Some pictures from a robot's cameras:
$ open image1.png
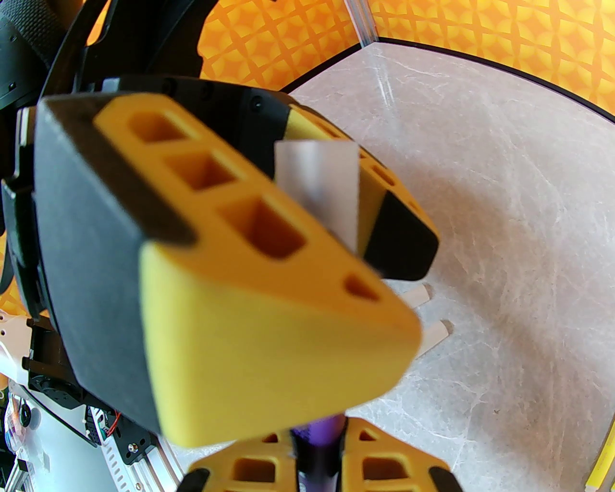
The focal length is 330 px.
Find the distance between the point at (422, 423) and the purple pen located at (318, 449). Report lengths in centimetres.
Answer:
I get 18.0 cm.
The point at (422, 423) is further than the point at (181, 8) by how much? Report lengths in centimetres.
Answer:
About 13.8 cm further away.
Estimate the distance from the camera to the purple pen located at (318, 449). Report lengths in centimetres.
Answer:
I'd estimate 7.2 cm.
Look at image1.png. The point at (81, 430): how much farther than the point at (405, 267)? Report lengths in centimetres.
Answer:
Approximately 23.4 cm.
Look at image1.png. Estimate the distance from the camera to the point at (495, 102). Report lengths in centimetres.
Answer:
35.3 cm from the camera.
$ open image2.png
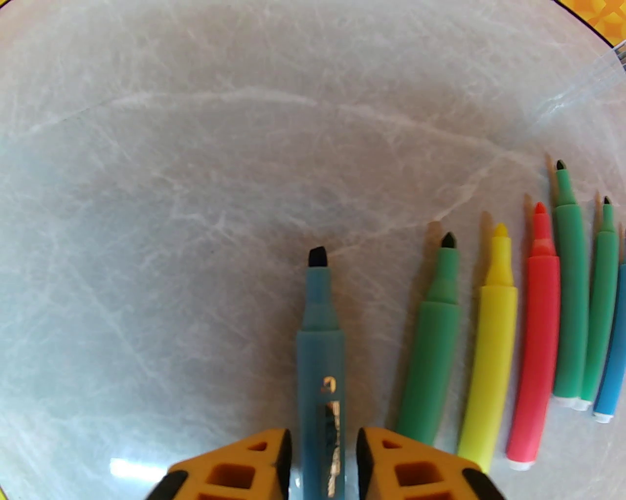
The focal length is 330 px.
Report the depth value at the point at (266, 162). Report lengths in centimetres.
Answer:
Looks like 11.2 cm.
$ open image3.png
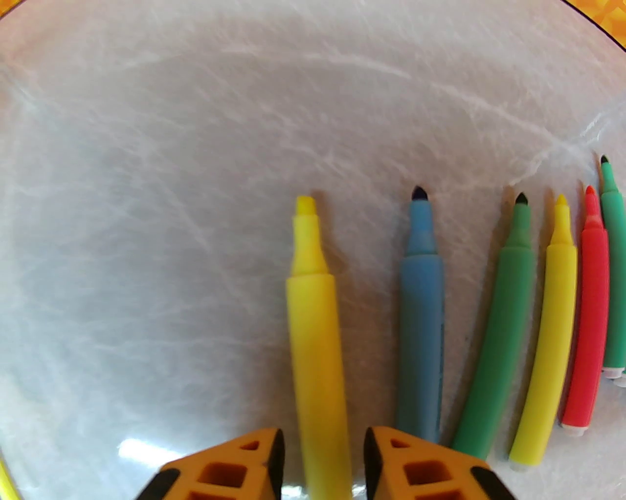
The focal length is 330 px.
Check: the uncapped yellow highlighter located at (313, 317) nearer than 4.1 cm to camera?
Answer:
no
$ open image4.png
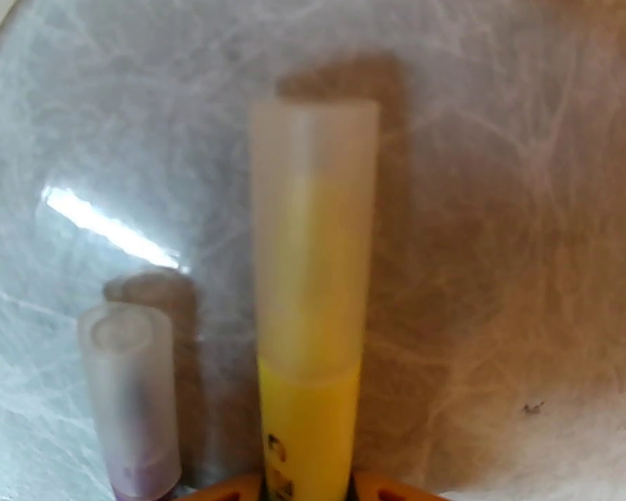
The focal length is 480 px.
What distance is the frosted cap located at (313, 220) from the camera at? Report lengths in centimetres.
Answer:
Maybe 5.6 cm.
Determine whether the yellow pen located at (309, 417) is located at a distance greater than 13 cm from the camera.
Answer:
no
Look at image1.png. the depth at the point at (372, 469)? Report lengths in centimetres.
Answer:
Approximately 6.5 cm.
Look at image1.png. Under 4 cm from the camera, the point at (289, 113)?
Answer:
no
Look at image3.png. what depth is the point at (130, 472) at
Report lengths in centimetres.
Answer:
The camera is 9.7 cm from the point at (130, 472).
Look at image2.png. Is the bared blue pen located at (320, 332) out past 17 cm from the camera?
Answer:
no
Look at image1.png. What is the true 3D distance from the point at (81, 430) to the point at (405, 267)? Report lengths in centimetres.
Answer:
Roughly 50.0 cm.
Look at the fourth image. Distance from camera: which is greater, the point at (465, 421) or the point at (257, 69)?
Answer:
Farther: the point at (465, 421)
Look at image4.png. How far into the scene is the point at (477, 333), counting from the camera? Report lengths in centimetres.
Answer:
It's 7.4 cm away.
